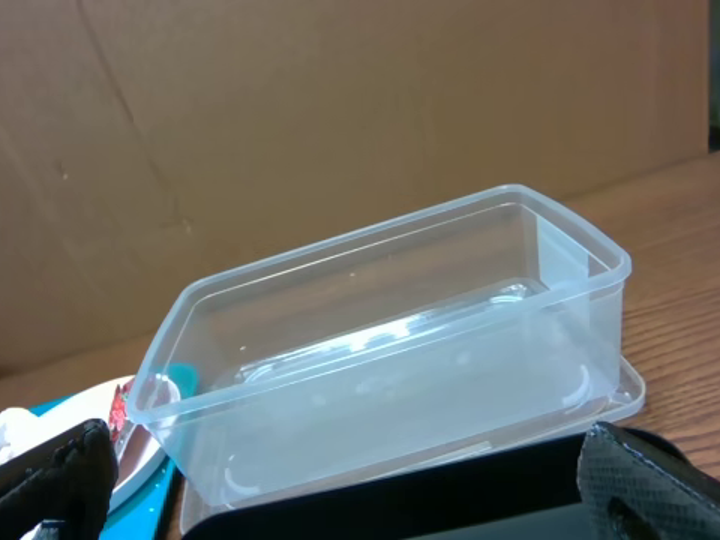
Hey, which is nearer the camera, the cardboard wall located at [245, 122] or the surface at [258, 422]? Answer in JSON.
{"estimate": "surface at [258, 422]"}
Say how far the surface at [656, 141] is from the surface at [506, 500]. In cm, please. Answer in JSON.
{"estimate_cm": 53.5}
